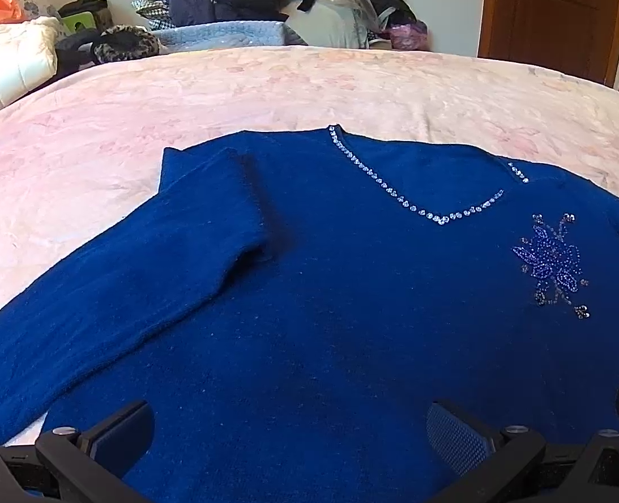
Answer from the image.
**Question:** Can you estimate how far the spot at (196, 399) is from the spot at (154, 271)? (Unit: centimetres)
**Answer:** ~9.9 centimetres

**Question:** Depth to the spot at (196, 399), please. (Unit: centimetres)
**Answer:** I'd say 19.5 centimetres.

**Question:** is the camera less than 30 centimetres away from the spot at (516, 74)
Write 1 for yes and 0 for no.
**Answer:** 0

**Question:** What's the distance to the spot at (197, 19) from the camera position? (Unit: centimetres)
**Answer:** Roughly 154.2 centimetres from the viewpoint.

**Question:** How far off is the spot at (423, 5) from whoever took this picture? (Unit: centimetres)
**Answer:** It's about 204.1 centimetres away.

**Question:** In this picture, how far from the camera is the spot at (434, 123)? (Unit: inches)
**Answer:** Close to 18.1 inches.

